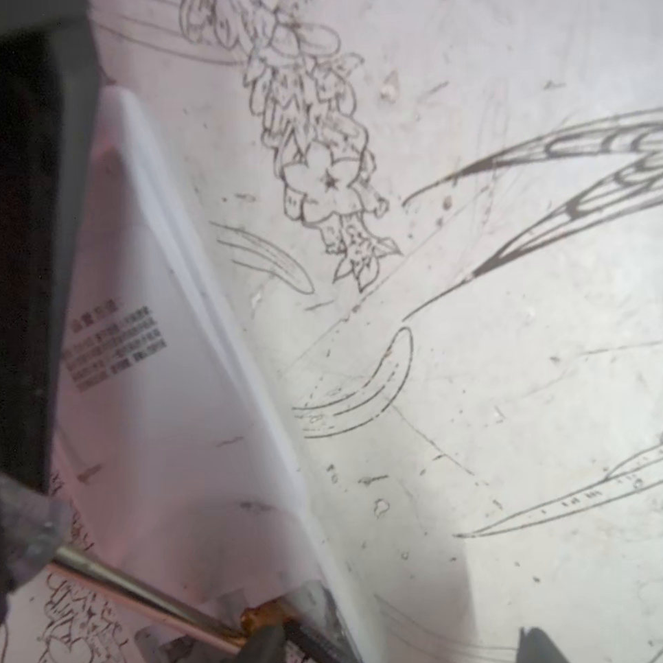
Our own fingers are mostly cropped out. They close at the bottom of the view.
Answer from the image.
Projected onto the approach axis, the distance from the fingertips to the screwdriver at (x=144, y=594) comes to 0.8 cm.
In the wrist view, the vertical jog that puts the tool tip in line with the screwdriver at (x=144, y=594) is 0.9 cm up.
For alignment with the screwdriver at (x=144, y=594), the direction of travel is left.
